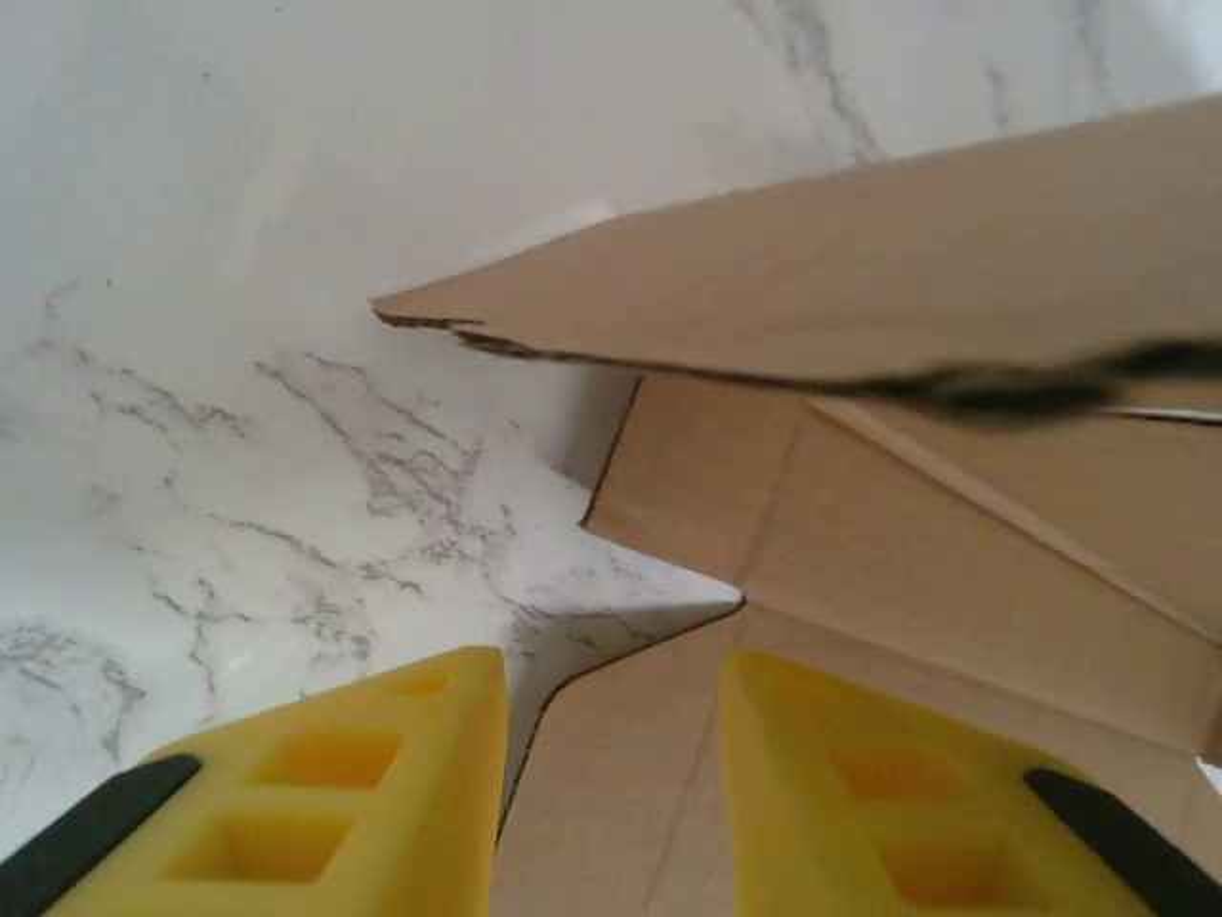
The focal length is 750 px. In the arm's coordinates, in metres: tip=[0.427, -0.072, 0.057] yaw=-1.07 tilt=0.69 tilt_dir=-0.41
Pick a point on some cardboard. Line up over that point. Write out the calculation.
Cardboard: at (1016, 581)
Spot straight below the gripper: (480, 597)
Offset right in the image ≈ 0.162 m
Offset up in the image ≈ -0.019 m, ignoring height (the point only appears above the landing spot because of the viewpoint)
Image right, in the arm's axes = (cos(yaw), sin(yaw)) = (cos(-1.07), sin(-1.07)) = (0.480, -0.877)
Image up, in the arm's axes = (-sin(yaw), cos(yaw)) = (0.877, 0.480)
Move = offset right × image right + offset up × image up = 0.162 × (0.480, -0.877) + (-0.019) × (0.877, 0.480) = (0.061, -0.151) m
New position = tip + move = (0.427, -0.072) + (0.061, -0.151) = (0.488, -0.223) m
Distance to move = √(0.061² + (-0.151)²) = 0.163 m
Lined up to begin with (within 0.02 m)? 0.163 ≥ 0.02, so no
